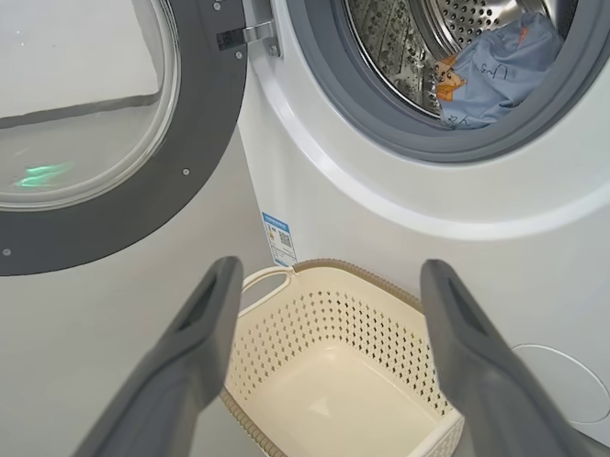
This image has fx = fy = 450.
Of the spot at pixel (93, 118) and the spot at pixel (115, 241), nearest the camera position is the spot at pixel (93, 118).
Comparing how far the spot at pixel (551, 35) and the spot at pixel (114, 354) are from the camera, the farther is the spot at pixel (114, 354).
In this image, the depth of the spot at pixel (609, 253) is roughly 348 mm.
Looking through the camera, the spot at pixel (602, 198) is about 334 mm away.
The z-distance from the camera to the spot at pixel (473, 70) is 461 mm.
